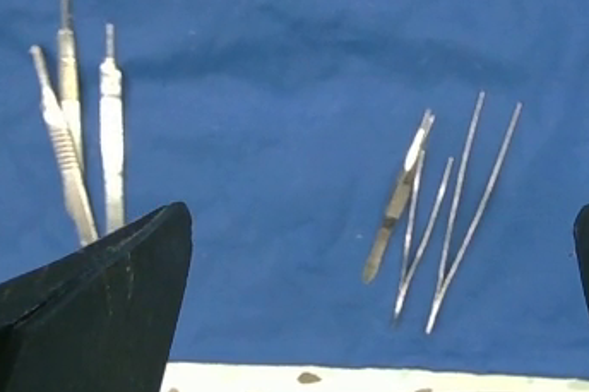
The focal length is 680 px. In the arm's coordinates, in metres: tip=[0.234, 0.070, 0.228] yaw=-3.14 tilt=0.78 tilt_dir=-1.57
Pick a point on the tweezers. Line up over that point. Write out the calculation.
Tweezers: at (403, 185)
Where the gripper would land: (385, 137)
Gap right in the picture ≈ 0.009 m
Gap up in the picture ≈ -0.026 m
Picture right, in the arm's axes = (cos(yaw), sin(yaw)) = (cos(-3.14), sin(-3.14)) = (-1.000, -0.002)
Picture up, in the arm's axes = (-sin(yaw), cos(yaw)) = (0.002, -1.000)
Move = gap right · picture right + gap up · picture up = 0.009 · (-1.000, -0.002) + (-0.026) · (0.002, -1.000) = (-0.009, 0.026) m
New position = tip + move = (0.234, 0.070) + (-0.009, 0.026) = (0.225, 0.096) m
Distance to move = √((-0.009)² + 0.026²) = 0.028 m
Lined up before moving (within 0.02 m)? 0.028 ≥ 0.02, so no
